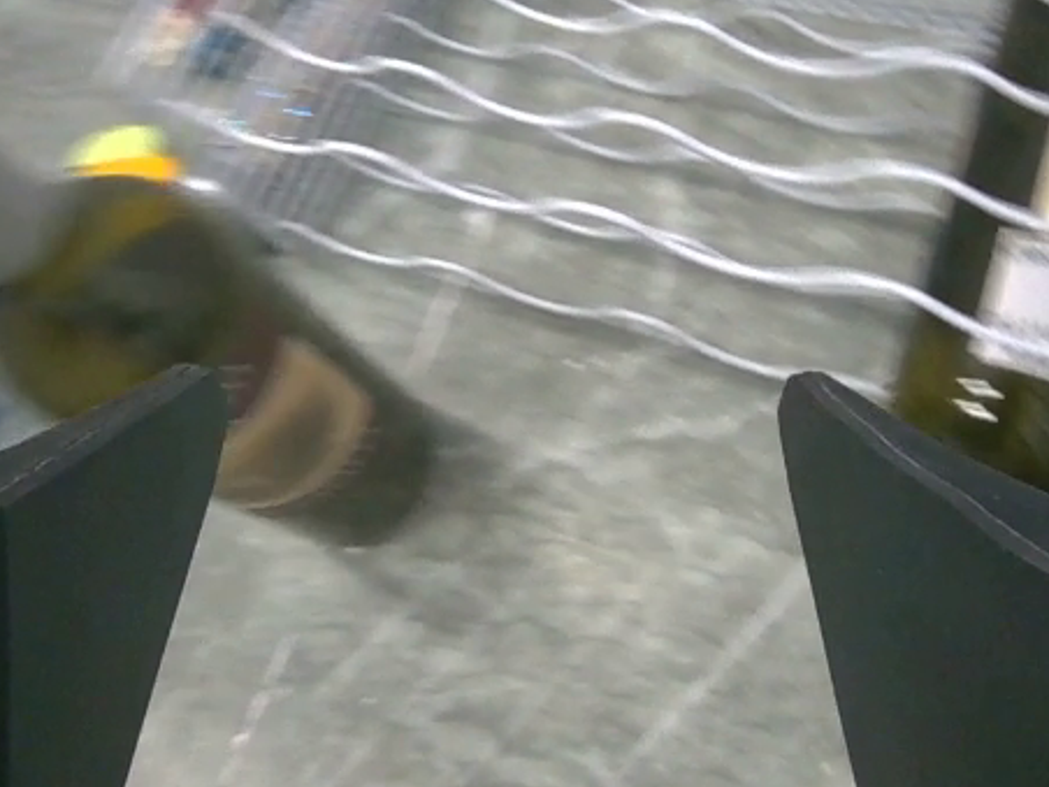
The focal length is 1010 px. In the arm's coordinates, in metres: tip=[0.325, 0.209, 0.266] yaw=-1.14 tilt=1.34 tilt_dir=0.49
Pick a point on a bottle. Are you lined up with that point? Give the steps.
Bottle: at (135, 291)
Where the gripper would land if lowered vertically: (694, 616)
Gap right in the picture ≈ -0.116 m
Gap up in the picture ≈ 0.057 m
Picture right, in the arm's axes = (cos(yaw), sin(yaw)) = (cos(-1.14), sin(-1.14)) = (0.418, -0.909)
Picture up, in the arm's axes = (-sin(yaw), cos(yaw)) = (0.909, 0.418)
Move = gap right · picture right + gap up · picture up = -0.116 · (0.418, -0.909) + 0.057 · (0.909, 0.418) = (0.003, 0.129) m
New position = tip + move = (0.325, 0.209) + (0.003, 0.129) = (0.328, 0.338) m
Distance to move = √(0.003² + 0.129²) = 0.129 m
Lined up (within 0.02 m)? 0.129 ≥ 0.02, so no
